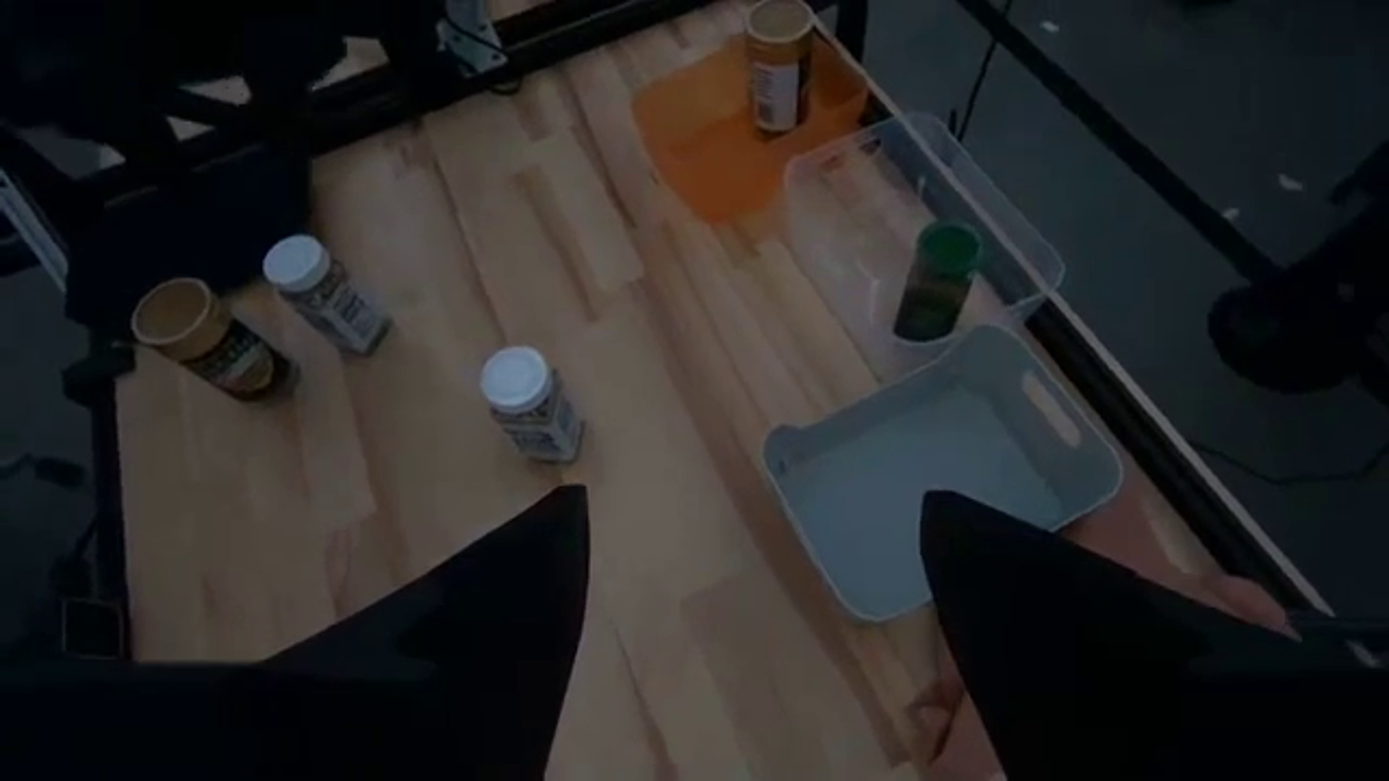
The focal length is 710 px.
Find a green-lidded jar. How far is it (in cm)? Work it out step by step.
Location: (947, 259)
Edges: (909, 275), (968, 291)
Apparent size = √((968 − 909)² + (291 − 275)²) = 61 px
True size ≈ 4.1 cm
Depth = focal length × true size ÷ apparent size = 710 × 4.1 ÷ 61 = 47.7 cm
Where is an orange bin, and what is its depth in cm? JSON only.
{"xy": [721, 163], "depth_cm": 67.1}
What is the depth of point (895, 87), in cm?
183.0
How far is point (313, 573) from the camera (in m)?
0.526
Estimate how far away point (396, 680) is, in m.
0.054
